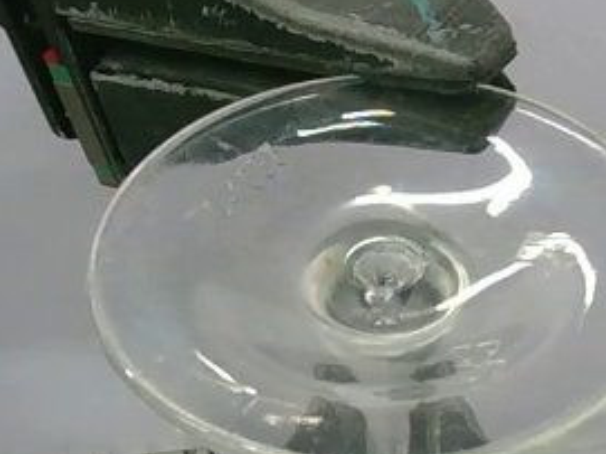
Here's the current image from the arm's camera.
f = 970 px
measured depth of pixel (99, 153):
7.4 in
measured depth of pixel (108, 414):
29.0 in
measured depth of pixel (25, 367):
27.9 in
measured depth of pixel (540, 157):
5.0 in
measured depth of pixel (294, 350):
4.4 in
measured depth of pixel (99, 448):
29.5 in
